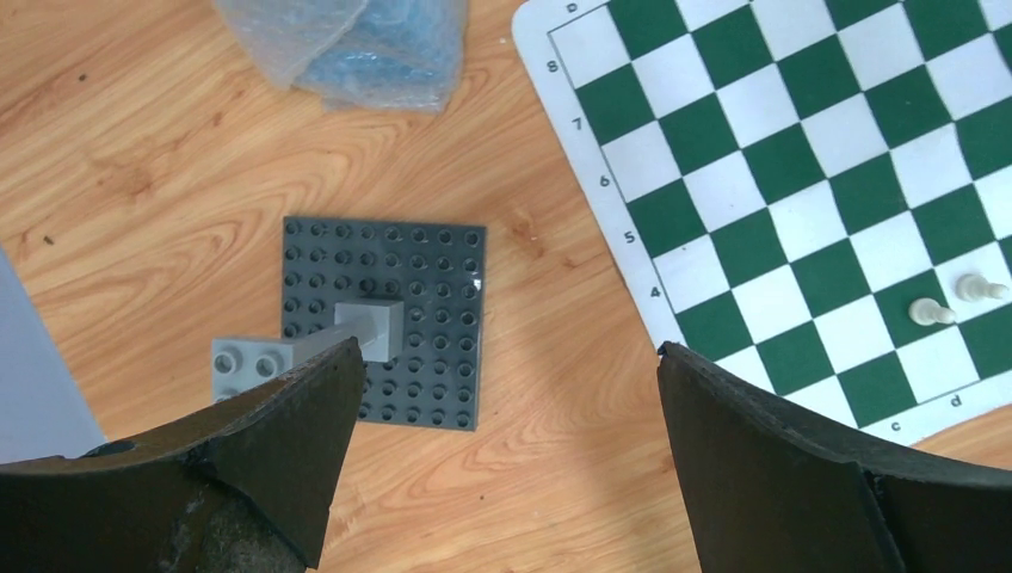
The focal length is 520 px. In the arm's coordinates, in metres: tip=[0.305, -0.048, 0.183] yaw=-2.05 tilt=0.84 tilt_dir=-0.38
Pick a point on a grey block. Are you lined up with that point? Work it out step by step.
Grey block: pixel (412, 263)
Where the gripper would land, going straight down: (540, 305)
Gap right in the picture ~ -0.077 m
Gap up in the picture ~ 0.025 m
Picture right, in the arm's axes = (cos(yaw), sin(yaw)) = (cos(-2.05), sin(-2.05)) = (-0.461, -0.887)
Picture up, in the arm's axes = (-sin(yaw), cos(yaw)) = (0.887, -0.461)
Move = gap right * picture right + gap up * picture up = -0.077 * (-0.461, -0.887) + 0.025 * (0.887, -0.461) = (0.058, 0.057) m
Goal = tip + move = (0.305, -0.048) + (0.058, 0.057) = (0.363, 0.009) m
Length of the move = sqrt(0.058**2 + 0.057**2) = 0.081 m
Lined up (within 0.02 m)? 0.081 >= 0.02, so no
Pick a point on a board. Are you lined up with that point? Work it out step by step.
Board: pixel (785, 128)
Where the gripper would land, going straight down: (540, 305)
Gap right in the picture ~ 0.142 m
Gap up in the picture ~ 0.106 m
Picture right, in the arm's axes = (cos(yaw), sin(yaw)) = (cos(-2.05), sin(-2.05)) = (-0.461, -0.887)
Picture up, in the arm's axes = (-sin(yaw), cos(yaw)) = (0.887, -0.461)
Move = gap right * picture right + gap up * picture up = 0.142 * (-0.461, -0.887) + 0.106 * (0.887, -0.461) = (0.029, -0.175) m
Goal = tip + move = (0.305, -0.048) + (0.029, -0.175) = (0.334, -0.223) m
Length of the move = sqrt(0.029**2 + (-0.175)**2) = 0.177 m
Lined up (within 0.02 m)? 0.177 >= 0.02, so no
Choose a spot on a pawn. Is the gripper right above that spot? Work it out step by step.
Pawn: pixel (929, 313)
Where the gripper would land, going straight down: (540, 305)
Gap right in the picture ~ 0.228 m
Gap up in the picture ~ 0.000 m
Picture right, in the arm's axes = (cos(yaw), sin(yaw)) = (cos(-2.05), sin(-2.05)) = (-0.461, -0.887)
Picture up, in the arm's axes = (-sin(yaw), cos(yaw)) = (0.887, -0.461)
Move = gap right * picture right + gap up * picture up = 0.228 * (-0.461, -0.887) + 0.000 * (0.887, -0.461) = (-0.105, -0.202) m
Goal = tip + move = (0.305, -0.048) + (-0.105, -0.202) = (0.200, -0.250) m
Length of the move = sqrt((-0.105)**2 + (-0.202)**2) = 0.228 m
Lined up (within 0.02 m)? 0.228 >= 0.02, so no
